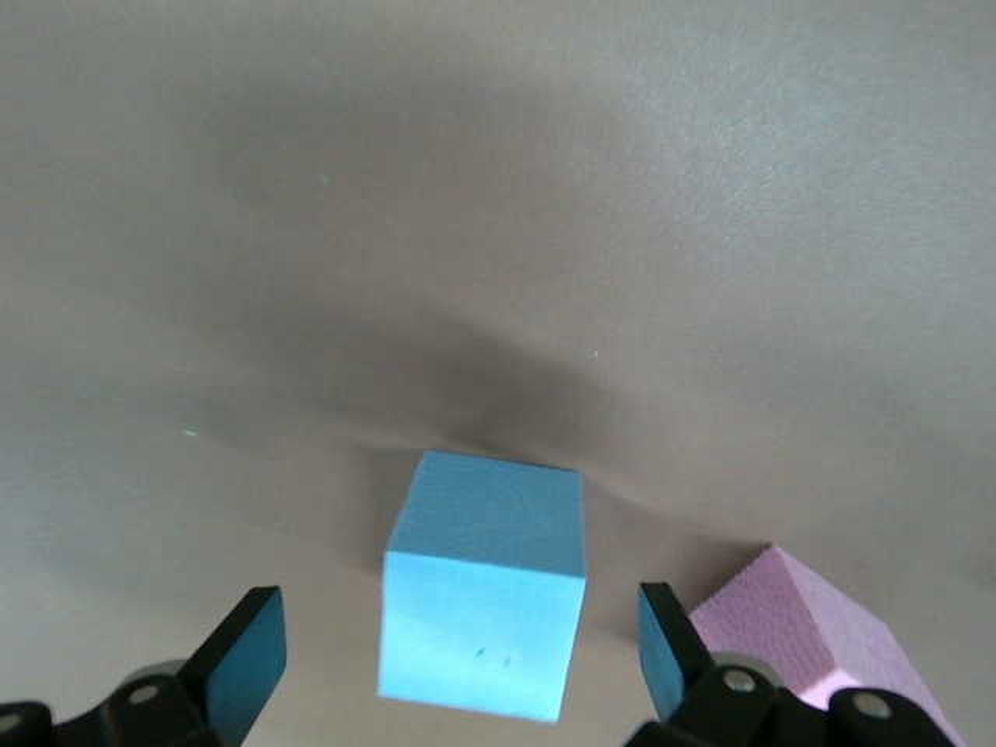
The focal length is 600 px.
Q1. what's the side-to-side gap from the fingers to the pink block at pixel <783, 615>
Measure in cm. A rough figure will do. Number only. Count right as positive.
A1. 11

Q2. Would moving the gripper 2 cm in its pointing direction leave it still before the pink block at pixel <783, 615>?
A2. Yes

Q3. For the tool to point directly at the pink block at pixel <783, 615>, does it move up or down in the camera picture?
A3. down

